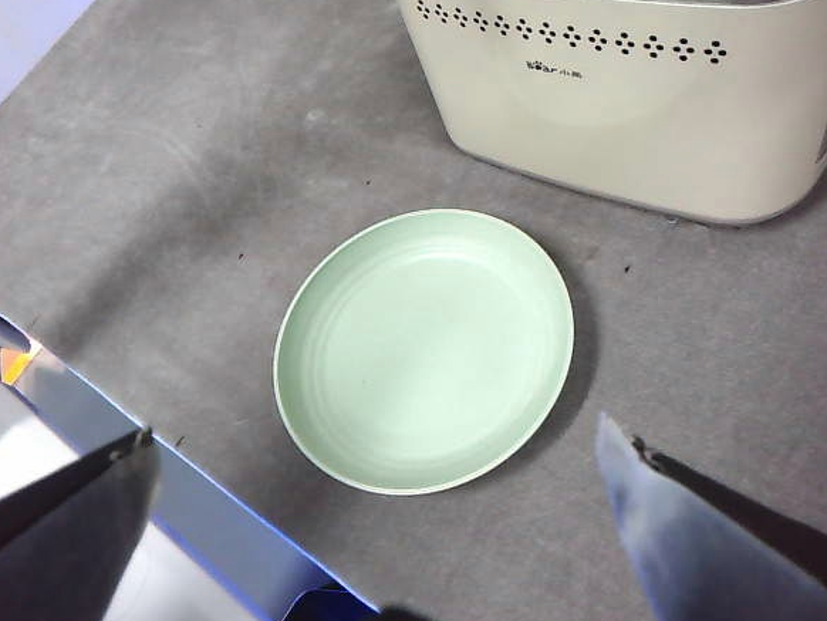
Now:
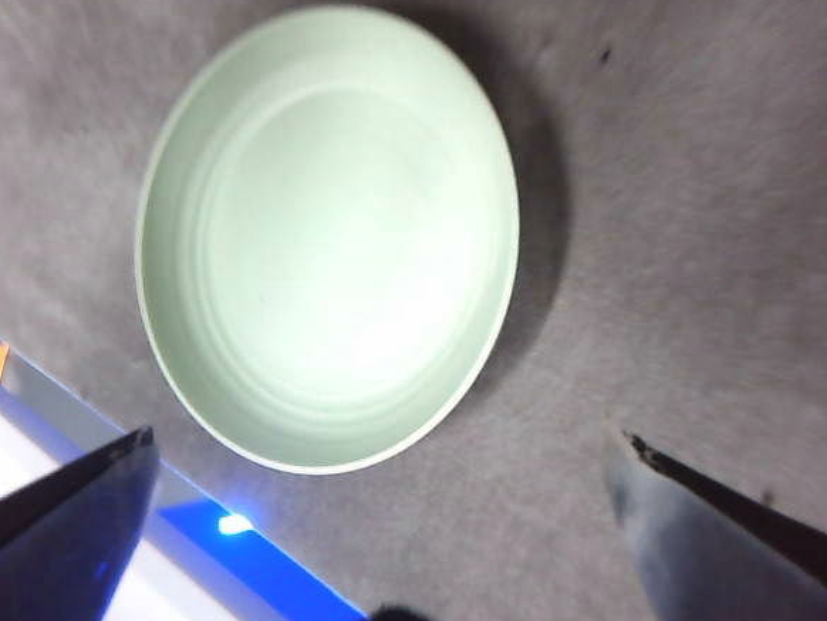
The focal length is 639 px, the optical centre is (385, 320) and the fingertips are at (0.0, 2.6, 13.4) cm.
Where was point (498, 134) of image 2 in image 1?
[562, 293]
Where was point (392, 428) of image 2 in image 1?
[452, 471]
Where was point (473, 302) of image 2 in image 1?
[530, 393]
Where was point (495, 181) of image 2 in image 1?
[556, 320]
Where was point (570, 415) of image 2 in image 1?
[589, 478]
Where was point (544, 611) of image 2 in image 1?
out of view
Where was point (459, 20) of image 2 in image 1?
[537, 235]
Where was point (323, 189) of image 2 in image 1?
[427, 316]
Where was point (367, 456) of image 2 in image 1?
[429, 486]
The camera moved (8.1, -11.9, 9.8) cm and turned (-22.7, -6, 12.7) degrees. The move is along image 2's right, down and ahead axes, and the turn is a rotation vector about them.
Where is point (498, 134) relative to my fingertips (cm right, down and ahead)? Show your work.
In image 1: (562, 293)
Lens distortion: small
Corrected for the turn = (562, 293) rotated by (22.7, 6, -12.7) degrees = (620, -40)
Shift in y = -40 − 134 = -174 px
Pixels from centre = -40 − 320 = -360 px
Depth = (focal length × move down − pixels from centre × move ahead) / shift = (639 × (-11.9) − (-360) × 9.8) / (-174) = (-7604.1 − (-3528)) / (-174) = -4076.1 / (-174) = 23.4 cm
Right of the camera = (x − centre x) × depth / focal length = (498 − 385) × 23.4 / 639 = 4.1 cm
Down from the camera = (y − centre y) × depth / focal length = (134 − 320) × 23.4 / 639 = -6.8 cm
From the fingertips = (right, down, depth) − fingertips = (4.1, -6.8, 23.4) − (0.0, 2.6, 13.4) = (4.1, -9.4, 10.0) cm
Would the fingertips close on that exact spot? no
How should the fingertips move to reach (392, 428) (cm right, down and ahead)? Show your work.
In image 1: (452, 471)
Lens distortion: small
Corrected for the turn = (452, 471) rotated by (22.7, 6, -12.7) degrees = (524, 190)
Shift in y = 190 − 428 = -238 px
Pixels from centre = 190 − 320 = -130 px
Depth = (focal length × move down − pixels from centre × move ahead) / shift = (639 × (-11.9) − (-130) × 9.8) / (-238) = (-7604.1 − (-1274)) / (-238) = -6330.1 / (-238) = 26.6 cm
Right of the camera = (x − centre x) × depth / focal length = (392 − 385) × 26.6 / 639 = 0.3 cm
Down from the camera = (y − centre y) × depth / focal length = (428 − 320) × 26.6 / 639 = 4.5 cm
From the fingertips = (right, down, depth) − fingertips = (0.3, 4.5, 26.6) − (0.0, 2.6, 13.4) = (0.3, 1.9, 13.2) cm
Would the fingertips close on that exact spot? no
